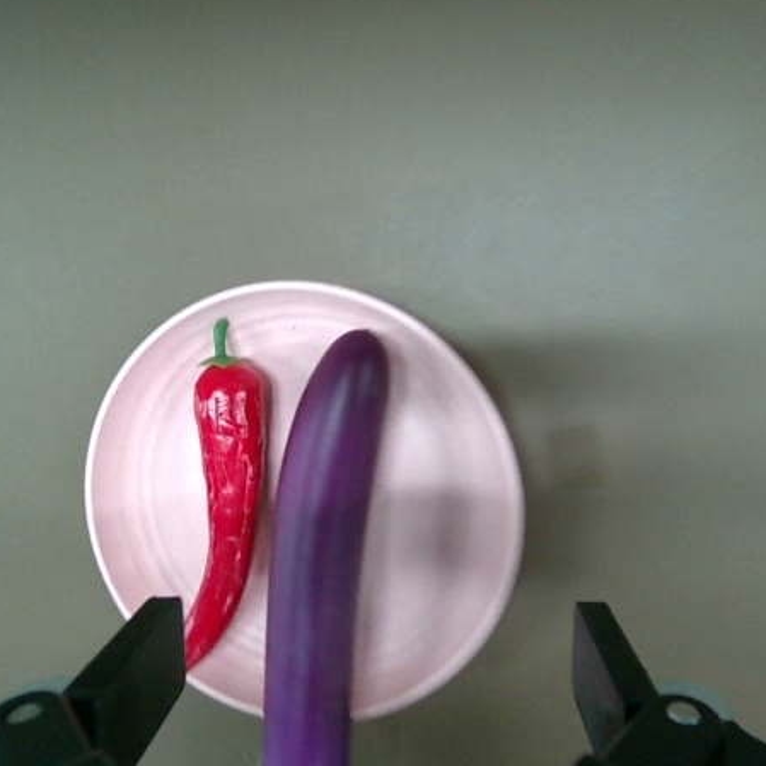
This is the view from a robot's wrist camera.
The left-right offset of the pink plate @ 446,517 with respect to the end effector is 2.0 cm right.
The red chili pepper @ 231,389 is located 15.1 cm from the end effector's fingertips.
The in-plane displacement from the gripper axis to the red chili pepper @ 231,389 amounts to 7.3 cm left and 4.0 cm up.
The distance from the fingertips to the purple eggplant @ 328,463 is 10.8 cm.
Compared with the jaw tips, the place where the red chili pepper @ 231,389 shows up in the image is higher.
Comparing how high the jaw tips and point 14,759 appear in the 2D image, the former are higher.
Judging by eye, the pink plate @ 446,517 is 29.5 cm from the camera.
